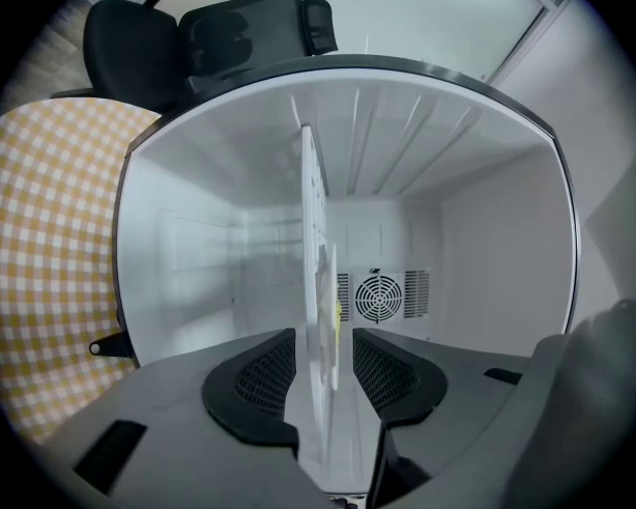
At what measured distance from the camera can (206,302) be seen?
19.3 centimetres

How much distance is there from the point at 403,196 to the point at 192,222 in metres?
0.319

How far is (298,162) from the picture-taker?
0.145 metres

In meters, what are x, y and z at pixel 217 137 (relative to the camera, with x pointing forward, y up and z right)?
(0.095, 0.093, -0.081)

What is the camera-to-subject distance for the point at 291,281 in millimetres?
275

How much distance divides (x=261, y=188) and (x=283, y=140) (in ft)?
0.330

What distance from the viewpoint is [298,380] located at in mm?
249

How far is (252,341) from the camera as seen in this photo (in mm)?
75

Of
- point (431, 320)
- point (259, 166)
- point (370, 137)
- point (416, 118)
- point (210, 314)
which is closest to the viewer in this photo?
point (416, 118)

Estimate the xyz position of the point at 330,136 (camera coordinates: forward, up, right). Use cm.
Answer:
(10.8, 9.5, 1.0)

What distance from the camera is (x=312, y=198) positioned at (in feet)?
0.372

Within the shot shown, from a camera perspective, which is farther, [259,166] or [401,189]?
[401,189]

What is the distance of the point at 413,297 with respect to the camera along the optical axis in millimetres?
248

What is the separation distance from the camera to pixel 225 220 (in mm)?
234

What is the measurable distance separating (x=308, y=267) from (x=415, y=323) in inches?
10.20

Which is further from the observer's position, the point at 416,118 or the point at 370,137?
the point at 370,137

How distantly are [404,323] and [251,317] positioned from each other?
0.951 feet

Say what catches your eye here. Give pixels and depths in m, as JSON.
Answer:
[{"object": "round fan grille", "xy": [380, 297], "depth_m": 0.246}]
